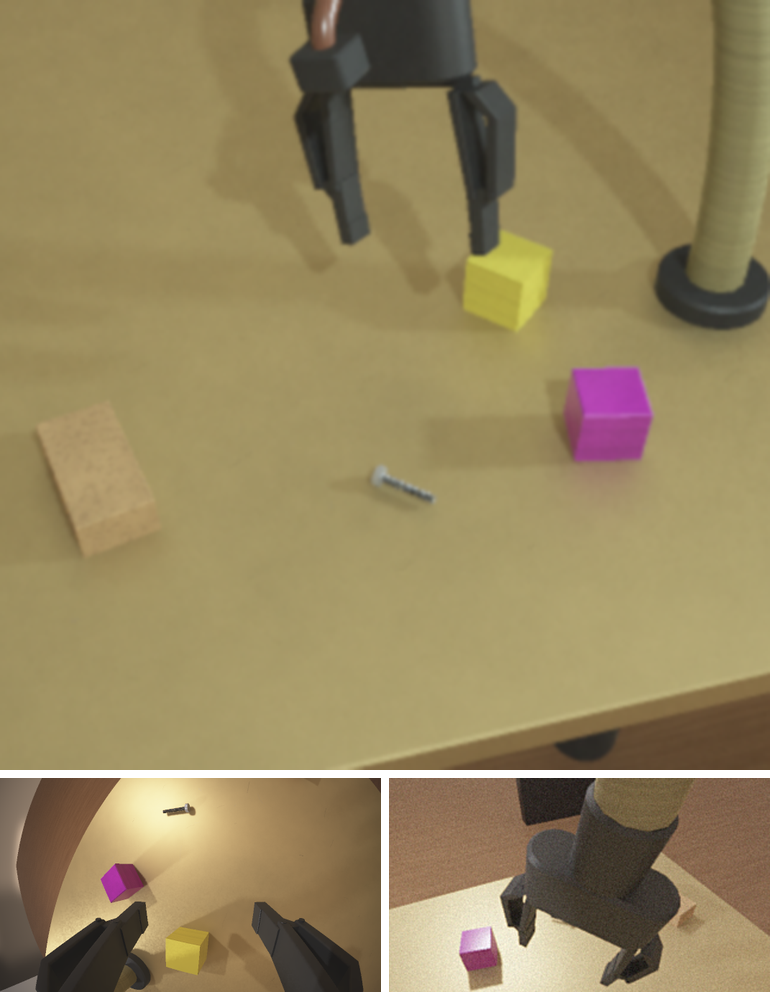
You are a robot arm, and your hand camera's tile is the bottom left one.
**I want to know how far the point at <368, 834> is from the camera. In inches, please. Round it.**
5 in

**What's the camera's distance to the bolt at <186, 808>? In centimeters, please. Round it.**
22 cm

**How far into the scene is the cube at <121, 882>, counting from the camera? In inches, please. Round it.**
9 in

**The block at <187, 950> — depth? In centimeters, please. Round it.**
20 cm

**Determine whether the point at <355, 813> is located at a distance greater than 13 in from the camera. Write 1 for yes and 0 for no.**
0

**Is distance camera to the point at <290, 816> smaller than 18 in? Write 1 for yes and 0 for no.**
1

